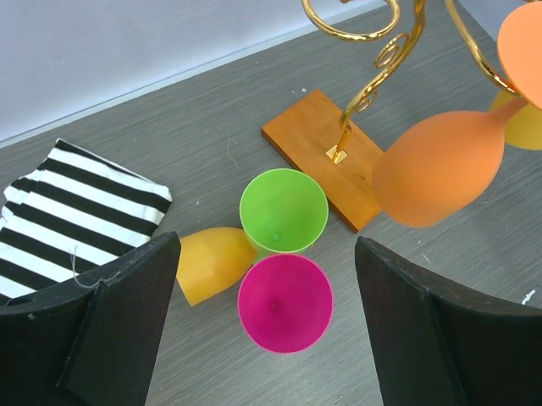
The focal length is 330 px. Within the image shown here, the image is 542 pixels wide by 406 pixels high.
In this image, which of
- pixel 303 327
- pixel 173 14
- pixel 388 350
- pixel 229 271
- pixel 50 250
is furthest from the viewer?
pixel 173 14

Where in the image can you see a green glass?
[284,211]

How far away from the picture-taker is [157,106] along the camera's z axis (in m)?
0.527

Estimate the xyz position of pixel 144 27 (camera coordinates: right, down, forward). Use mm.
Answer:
(-180, -252, 465)

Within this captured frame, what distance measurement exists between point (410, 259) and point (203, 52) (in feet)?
1.529

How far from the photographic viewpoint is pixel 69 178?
46.4cm

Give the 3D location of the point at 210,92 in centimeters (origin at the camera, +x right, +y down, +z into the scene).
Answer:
(-10.0, -18.5, 54.3)

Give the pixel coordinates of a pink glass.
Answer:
(285, 301)

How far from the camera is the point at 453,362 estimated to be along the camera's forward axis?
0.070 m

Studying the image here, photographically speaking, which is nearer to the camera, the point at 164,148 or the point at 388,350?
the point at 388,350

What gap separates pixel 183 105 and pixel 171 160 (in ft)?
0.327

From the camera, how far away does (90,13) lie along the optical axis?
0.412 m

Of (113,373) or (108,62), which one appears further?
(108,62)

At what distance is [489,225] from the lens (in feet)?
1.627

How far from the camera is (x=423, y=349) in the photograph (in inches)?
3.30

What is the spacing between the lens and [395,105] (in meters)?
0.559

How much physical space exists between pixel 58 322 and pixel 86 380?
2.1cm

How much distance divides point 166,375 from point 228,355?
0.077 m

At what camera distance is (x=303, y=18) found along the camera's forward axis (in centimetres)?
60.3
